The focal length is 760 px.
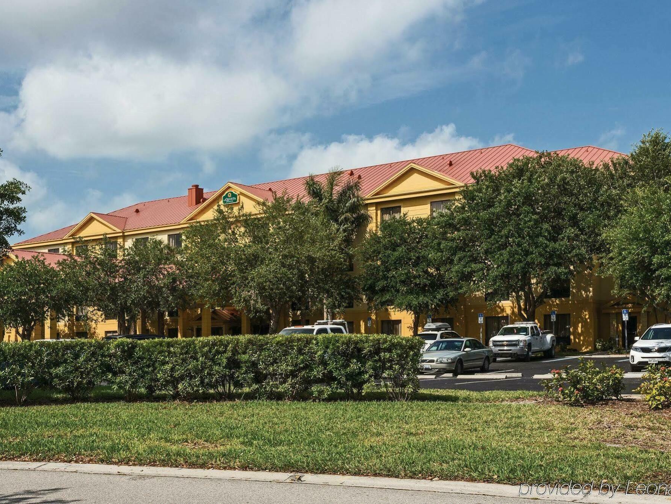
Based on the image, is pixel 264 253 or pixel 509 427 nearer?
pixel 509 427

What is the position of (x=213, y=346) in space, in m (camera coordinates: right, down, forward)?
(-2.60, 2.00, 16.19)

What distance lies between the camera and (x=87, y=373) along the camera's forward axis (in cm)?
1652

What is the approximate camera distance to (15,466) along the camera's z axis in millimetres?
9578

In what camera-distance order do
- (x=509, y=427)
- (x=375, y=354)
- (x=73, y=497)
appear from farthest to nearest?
(x=375, y=354) > (x=509, y=427) > (x=73, y=497)

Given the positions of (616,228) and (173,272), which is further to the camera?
(173,272)

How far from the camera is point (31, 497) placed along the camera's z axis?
313 inches

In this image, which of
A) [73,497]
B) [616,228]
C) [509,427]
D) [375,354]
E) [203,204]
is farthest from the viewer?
[203,204]

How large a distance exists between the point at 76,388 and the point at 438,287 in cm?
3200

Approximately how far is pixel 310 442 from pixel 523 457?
2.93m

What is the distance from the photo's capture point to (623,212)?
134ft

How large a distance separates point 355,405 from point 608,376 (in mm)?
4653

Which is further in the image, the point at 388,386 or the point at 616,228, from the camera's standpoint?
the point at 616,228

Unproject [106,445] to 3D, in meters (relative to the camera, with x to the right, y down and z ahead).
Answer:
(-3.11, 2.63, 10.34)

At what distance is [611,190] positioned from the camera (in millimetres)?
42412

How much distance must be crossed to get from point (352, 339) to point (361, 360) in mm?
465

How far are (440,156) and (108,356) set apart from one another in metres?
43.6

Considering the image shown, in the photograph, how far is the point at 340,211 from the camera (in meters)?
52.2

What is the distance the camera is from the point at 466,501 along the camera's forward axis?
734cm

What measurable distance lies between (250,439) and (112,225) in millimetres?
60572

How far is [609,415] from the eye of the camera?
1219 centimetres

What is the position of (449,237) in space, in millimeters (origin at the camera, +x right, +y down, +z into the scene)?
(6699, -846, 44744)

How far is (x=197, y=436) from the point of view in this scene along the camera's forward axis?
1106 cm
